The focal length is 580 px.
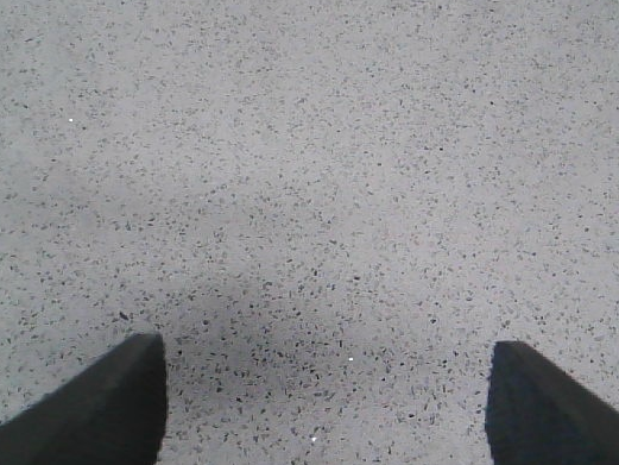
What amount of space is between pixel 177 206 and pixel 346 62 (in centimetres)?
14.5

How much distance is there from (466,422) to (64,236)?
221mm

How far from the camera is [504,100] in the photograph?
0.369m

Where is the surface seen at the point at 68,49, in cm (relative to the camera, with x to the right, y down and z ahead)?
(-14.6, -11.1, 36.4)

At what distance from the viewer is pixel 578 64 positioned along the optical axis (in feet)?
1.267

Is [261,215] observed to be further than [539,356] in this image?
Yes

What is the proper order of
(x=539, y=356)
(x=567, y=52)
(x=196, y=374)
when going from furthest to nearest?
(x=567, y=52)
(x=196, y=374)
(x=539, y=356)

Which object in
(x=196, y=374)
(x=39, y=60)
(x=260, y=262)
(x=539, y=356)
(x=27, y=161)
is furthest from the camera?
(x=39, y=60)

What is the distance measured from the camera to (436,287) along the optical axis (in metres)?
0.306

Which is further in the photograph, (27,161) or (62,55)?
(62,55)

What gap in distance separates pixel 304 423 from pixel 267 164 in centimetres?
14.4

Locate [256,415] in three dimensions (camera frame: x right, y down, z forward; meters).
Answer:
(-0.025, 0.084, 0.271)

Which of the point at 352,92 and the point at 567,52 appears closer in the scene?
the point at 352,92

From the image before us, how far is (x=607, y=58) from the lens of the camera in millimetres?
390

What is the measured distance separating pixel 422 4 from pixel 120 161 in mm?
228

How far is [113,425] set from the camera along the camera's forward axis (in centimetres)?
9.3

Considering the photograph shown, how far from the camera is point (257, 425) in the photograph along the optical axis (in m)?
0.269

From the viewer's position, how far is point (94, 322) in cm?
28.8

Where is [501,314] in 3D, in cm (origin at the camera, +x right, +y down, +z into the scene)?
(10.0, 4.3, 30.1)

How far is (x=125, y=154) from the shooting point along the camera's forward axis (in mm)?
333

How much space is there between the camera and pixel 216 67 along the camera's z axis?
1.200 ft

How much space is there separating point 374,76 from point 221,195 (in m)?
0.128

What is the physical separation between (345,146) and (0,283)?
195mm
